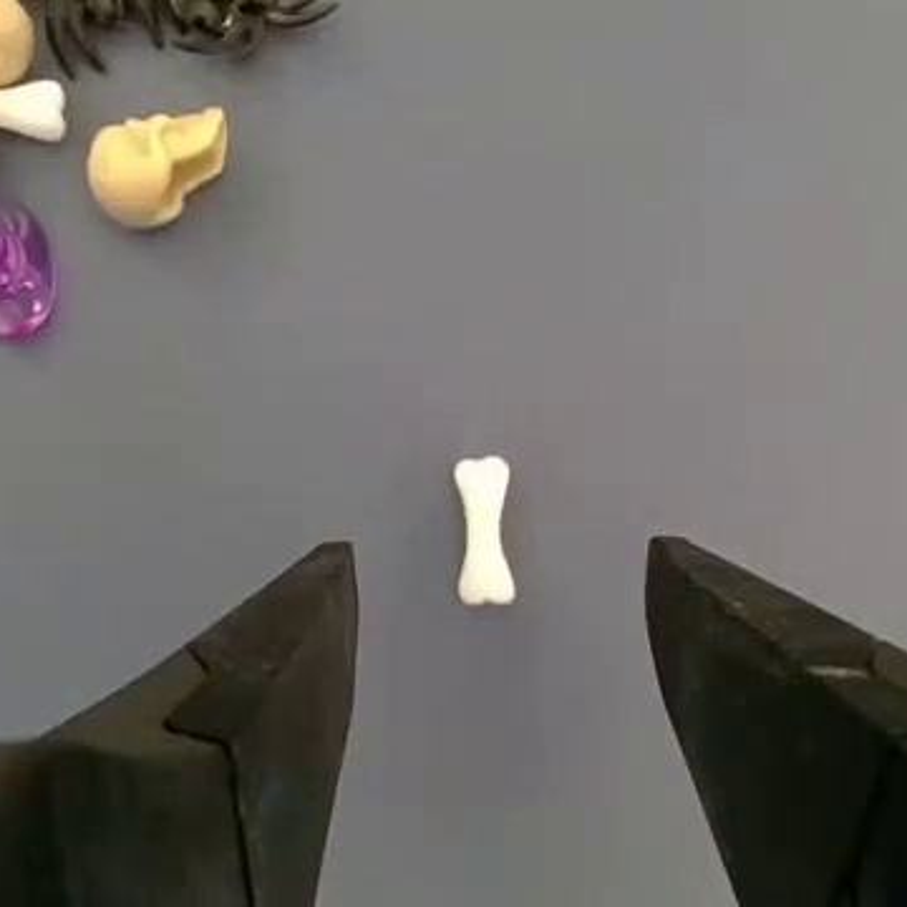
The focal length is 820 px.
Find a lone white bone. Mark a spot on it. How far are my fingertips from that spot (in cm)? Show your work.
Where the fingertips would meet: at (501, 597), depth ≈ 10.9 cm
Lone white bone: at (484, 527), depth ≈ 14.0 cm
Forward = object depth − fingertip depth = 14.0 − 10.9 = 3.1 cm
Right of the fingertips ≈ 0.0 cm
Down from the fingertips ≈ -0.7 cm
Total distance = √(forward² + right² + down²) = √(3.1² + 0.0² + (-0.7)²) = 3.2 cm
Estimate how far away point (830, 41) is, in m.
0.167
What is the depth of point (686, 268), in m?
0.155
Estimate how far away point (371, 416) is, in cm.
14.0
